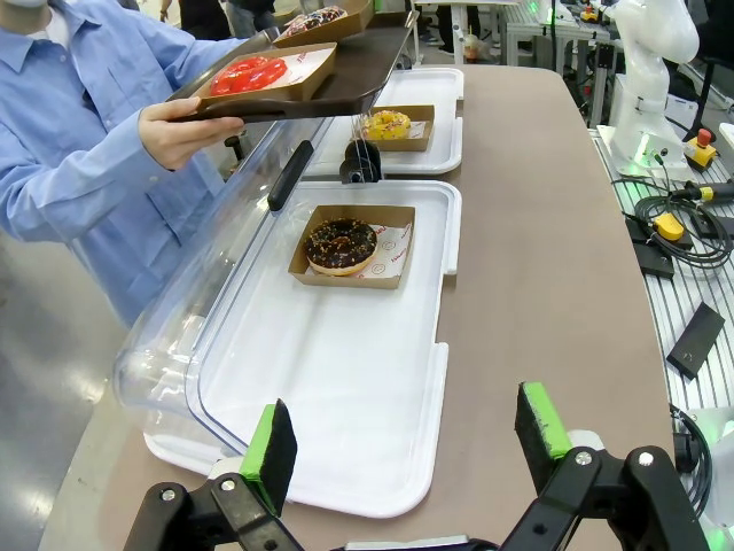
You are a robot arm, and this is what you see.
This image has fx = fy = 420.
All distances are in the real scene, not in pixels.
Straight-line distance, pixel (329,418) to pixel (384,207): 0.294 m.
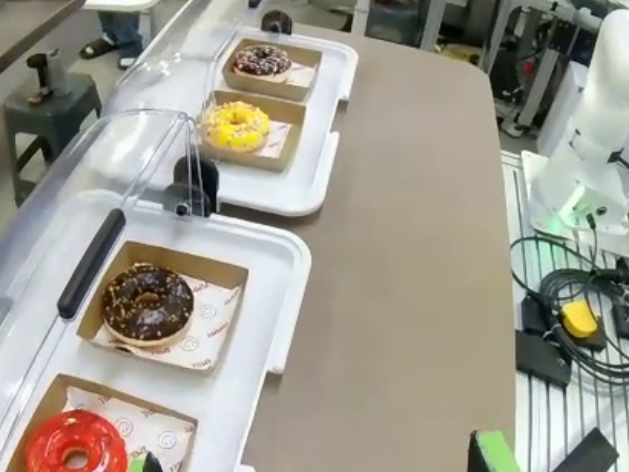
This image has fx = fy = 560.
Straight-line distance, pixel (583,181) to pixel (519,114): 1.786 m.
